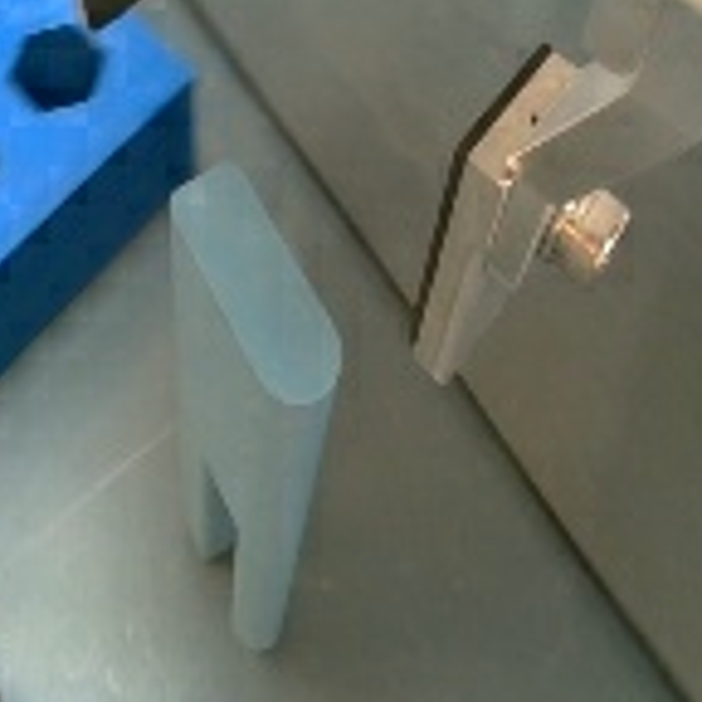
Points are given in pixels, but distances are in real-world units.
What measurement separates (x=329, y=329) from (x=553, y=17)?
197 mm

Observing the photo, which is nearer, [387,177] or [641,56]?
[641,56]

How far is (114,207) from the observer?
0.326 meters

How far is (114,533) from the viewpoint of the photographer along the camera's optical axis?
0.967 ft

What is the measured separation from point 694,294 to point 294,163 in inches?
7.20

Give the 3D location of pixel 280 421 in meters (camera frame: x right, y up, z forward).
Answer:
(-0.016, -0.011, 0.167)

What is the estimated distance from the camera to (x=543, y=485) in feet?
1.065

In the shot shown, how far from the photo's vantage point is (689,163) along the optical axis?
296 millimetres

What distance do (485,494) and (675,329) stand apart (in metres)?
0.086

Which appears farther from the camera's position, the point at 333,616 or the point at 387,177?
the point at 387,177

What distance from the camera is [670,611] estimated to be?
304 millimetres

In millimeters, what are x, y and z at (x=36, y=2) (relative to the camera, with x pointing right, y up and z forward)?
(-147, 123, 332)

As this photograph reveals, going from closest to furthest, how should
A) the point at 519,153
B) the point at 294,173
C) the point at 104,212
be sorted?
1. the point at 519,153
2. the point at 104,212
3. the point at 294,173

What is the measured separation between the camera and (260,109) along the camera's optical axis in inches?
15.47

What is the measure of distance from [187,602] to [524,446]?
0.144 metres

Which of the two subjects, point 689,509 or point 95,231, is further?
point 95,231

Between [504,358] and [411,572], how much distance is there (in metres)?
0.077

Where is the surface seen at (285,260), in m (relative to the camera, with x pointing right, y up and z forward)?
(-0.015, 0.016, 0.175)

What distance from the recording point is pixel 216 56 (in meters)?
0.404

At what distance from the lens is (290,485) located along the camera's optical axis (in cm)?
19.0

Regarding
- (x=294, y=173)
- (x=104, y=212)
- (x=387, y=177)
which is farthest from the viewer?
(x=294, y=173)

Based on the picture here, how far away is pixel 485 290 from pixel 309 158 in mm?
248

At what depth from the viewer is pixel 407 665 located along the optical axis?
11.68 inches
